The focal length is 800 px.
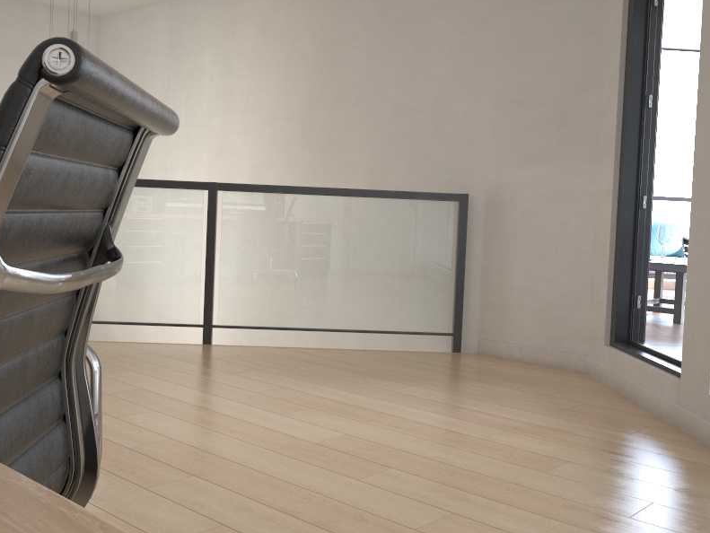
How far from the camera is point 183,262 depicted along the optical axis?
194 inches

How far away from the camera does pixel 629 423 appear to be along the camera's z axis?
11.3 ft

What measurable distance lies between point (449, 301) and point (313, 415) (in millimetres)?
1883

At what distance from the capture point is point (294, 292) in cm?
498

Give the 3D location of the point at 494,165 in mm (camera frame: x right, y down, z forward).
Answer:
(867, -629, 4928)

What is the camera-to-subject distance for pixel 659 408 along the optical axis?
3.57m

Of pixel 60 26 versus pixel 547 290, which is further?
pixel 60 26

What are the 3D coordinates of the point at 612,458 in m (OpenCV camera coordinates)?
(0.95, 0.70, 2.93)

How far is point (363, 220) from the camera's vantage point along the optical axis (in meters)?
4.96

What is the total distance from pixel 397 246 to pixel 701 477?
2571 millimetres

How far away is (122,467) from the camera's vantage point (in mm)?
2610

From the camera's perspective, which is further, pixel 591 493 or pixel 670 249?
pixel 670 249

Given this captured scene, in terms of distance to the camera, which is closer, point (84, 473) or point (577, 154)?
point (84, 473)

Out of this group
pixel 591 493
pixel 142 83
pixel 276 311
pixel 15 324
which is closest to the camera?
pixel 15 324

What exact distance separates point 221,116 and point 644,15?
3.70m

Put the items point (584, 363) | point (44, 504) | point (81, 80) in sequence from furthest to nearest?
point (584, 363), point (81, 80), point (44, 504)

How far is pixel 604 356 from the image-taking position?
429cm

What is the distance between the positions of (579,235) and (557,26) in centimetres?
124

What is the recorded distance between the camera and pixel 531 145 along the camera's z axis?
4.75m

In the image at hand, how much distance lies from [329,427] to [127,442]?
30.5 inches

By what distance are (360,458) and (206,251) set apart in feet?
7.94

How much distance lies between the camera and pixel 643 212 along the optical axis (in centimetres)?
419

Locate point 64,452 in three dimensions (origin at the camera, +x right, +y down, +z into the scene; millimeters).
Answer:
(-385, 247, 1070)
